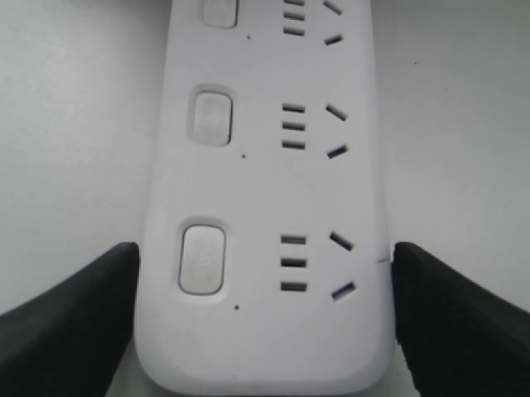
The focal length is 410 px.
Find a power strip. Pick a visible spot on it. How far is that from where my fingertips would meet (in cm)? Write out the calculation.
Where the fingertips would meet: pixel (269, 288), depth: about 12.0 cm
Power strip: pixel (263, 299), depth: about 10.8 cm
Ahead = object depth - fingertip depth = 10.8 - 12.0 = -1.2 cm
Right of the fingertips: about -0.2 cm
Down from the fingertips: about 0.0 cm
Total distance = sqrt(ahead^2 + right^2 + down^2) = sqrt((-1.2)^2 + (-0.2)^2 + 0.0^2) = 1.2 cm
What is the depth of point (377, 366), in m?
0.108
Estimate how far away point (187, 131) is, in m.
0.119
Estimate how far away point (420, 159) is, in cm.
16.3
